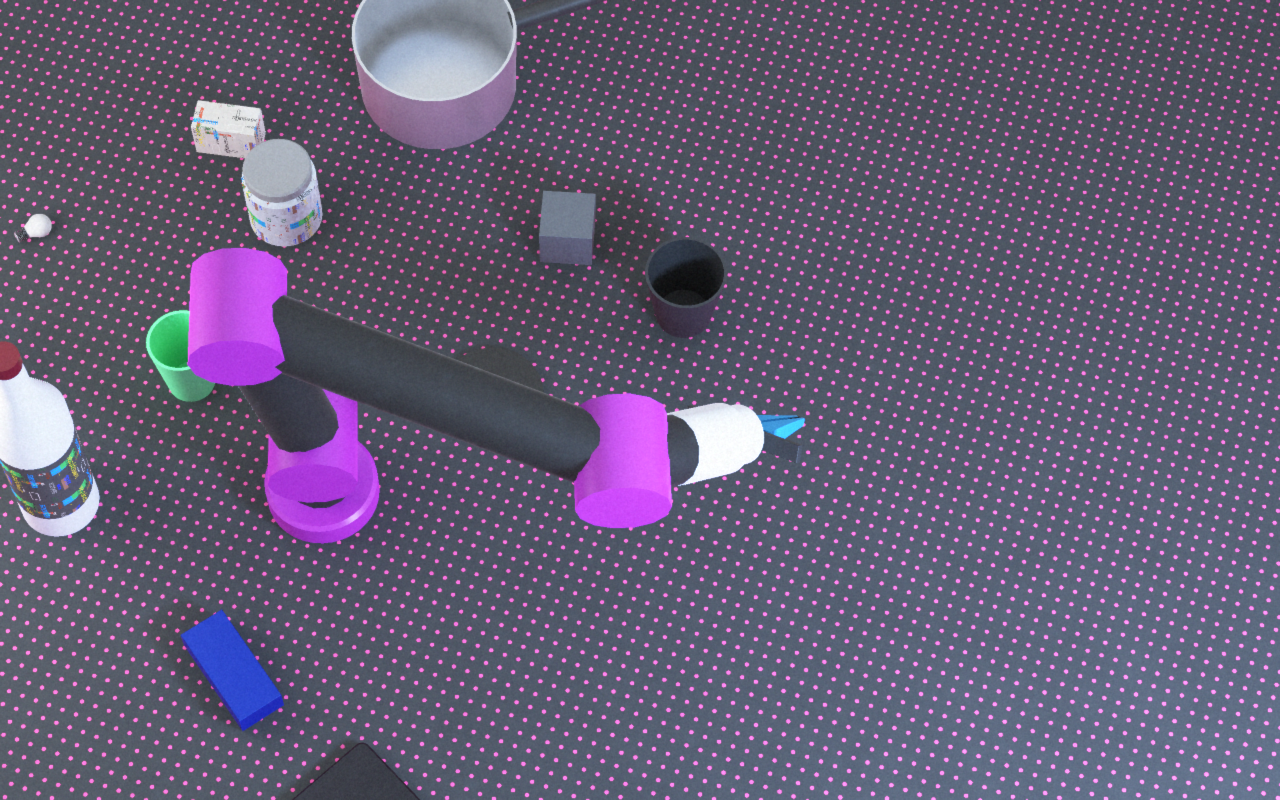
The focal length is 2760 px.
**I want to know how far the bulb at (34, 227) is from the camera.
A. 2.81 m
B. 4.91 m**
A.

**I want to know how far the block at (567, 227) is from the camera.
A. 2.79 m
B. 1.92 m
C. 4.04 m**
A.

**I want to know how far the jar at (281, 192) is from the camera.
A. 1.41 m
B. 2.75 m**
B.

**I want to know how far the cup at (174, 357) is from the camera.
A. 2.75 m
B. 4.51 m
C. 7.40 m**
A.

**I want to know how far pixel (482, 65) is from the camera.
A. 2.93 m
B. 1.95 m**
A.

**I want to know how far pixel (396, 139) is from the camera.
A. 10.15 m
B. 5.42 m
C. 2.89 m
D. 19.01 m**
C.

**Does the camera see pixel (418, 354) at a greater distance than pixel (1234, 205)?
A. No
B. Yes**
A.

**So how far away from us is pixel (364, 34) in this picture?
A. 2.89 m
B. 30.23 m
C. 13.83 m
D. 6.32 m**
A.

